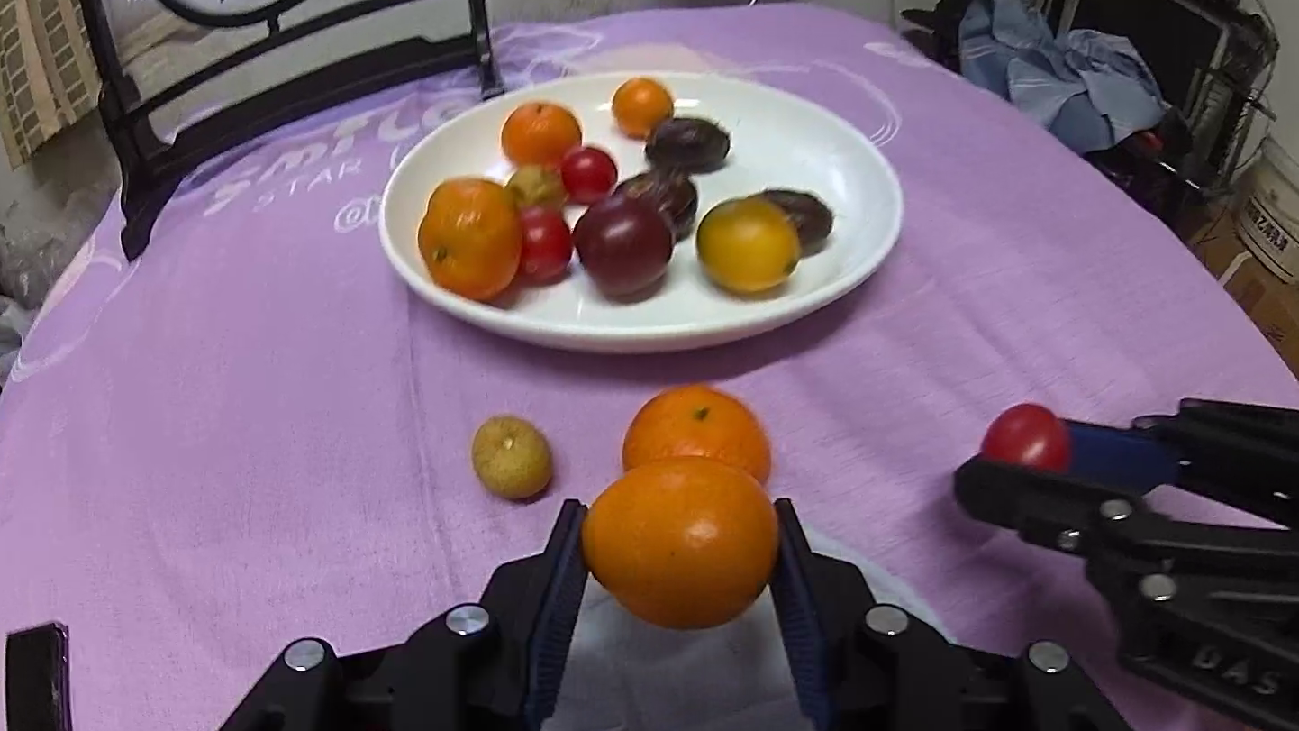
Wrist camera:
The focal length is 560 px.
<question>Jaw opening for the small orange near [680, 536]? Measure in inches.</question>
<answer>Approx. 1.4 inches</answer>
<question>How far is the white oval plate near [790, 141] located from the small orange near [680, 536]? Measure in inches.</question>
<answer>Approx. 11.4 inches</answer>
